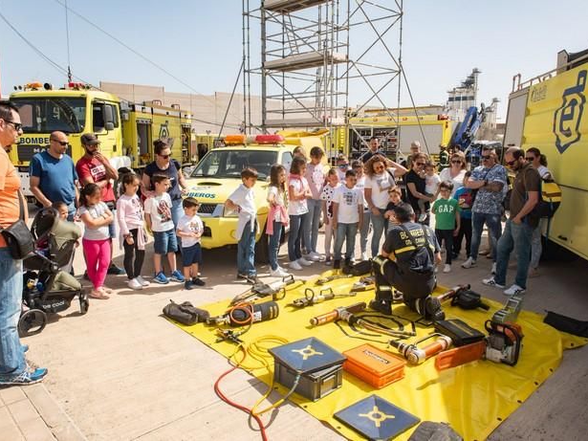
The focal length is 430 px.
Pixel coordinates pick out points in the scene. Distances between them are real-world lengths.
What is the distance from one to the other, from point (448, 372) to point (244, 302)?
237 centimetres

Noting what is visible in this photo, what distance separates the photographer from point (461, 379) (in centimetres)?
364

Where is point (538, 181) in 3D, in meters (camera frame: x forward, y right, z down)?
(5.33, 3.06, -0.49)

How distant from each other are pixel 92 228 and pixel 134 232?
2.03 ft

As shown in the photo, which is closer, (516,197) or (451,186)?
(516,197)

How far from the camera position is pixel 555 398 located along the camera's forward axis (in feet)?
11.3

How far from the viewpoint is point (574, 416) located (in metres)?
3.22

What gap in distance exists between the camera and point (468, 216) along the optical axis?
739cm

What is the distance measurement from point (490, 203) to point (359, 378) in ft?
13.8

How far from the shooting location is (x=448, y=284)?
627 cm

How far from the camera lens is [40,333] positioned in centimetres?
443

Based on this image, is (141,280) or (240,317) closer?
(240,317)

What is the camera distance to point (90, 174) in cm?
606

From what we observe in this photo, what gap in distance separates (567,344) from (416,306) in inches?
59.6

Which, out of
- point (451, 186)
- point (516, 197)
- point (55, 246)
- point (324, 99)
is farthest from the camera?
point (324, 99)

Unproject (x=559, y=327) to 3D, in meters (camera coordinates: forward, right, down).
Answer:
(4.66, 2.90, 1.17)

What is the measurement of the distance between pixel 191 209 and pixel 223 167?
6.69ft

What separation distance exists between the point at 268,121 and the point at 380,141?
7.74 metres

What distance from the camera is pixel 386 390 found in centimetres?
345

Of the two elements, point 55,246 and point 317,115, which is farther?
point 317,115

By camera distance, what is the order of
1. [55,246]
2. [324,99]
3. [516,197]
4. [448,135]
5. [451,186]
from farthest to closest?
1. [448,135]
2. [324,99]
3. [451,186]
4. [516,197]
5. [55,246]

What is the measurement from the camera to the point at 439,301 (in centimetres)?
480

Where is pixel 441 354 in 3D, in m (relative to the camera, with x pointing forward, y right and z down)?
(3.75, 1.29, 1.17)
